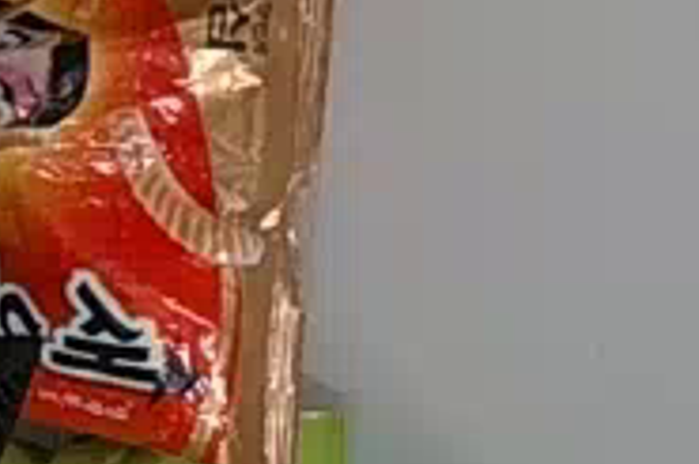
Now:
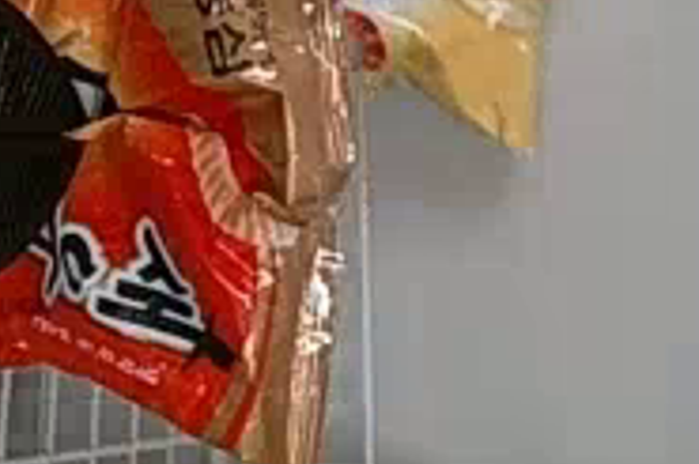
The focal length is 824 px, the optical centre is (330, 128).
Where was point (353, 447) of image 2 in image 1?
hidden
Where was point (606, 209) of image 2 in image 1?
[446, 24]
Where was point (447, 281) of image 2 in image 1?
hidden
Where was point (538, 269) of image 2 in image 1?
[333, 97]
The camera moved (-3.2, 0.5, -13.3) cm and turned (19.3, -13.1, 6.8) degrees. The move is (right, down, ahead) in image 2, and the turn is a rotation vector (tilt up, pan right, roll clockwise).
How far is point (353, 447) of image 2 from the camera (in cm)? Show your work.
Same point in image 1: hidden, so can't triangulate
Depth ≈ 39.5 cm
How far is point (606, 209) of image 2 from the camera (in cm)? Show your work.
Same point in image 1: (446, 24)
Lens distortion: small
Corrected for the turn = (446, 24) rotated by (-19.3, 13.1, -6.8) degrees = (655, 281)
Shift in y = 281 − 209 = 72 px
Pixels from centre = 281 − 128 = 153 px
Depth = (focal length × move down − pixels from centre × move ahead) ÷ shift = (824 × 0.5 − 153 × (-13.3)) ÷ 72 = (412 − (-2034.9)) ÷ 72 = 2446.9 ÷ 72 = 34.0 cm
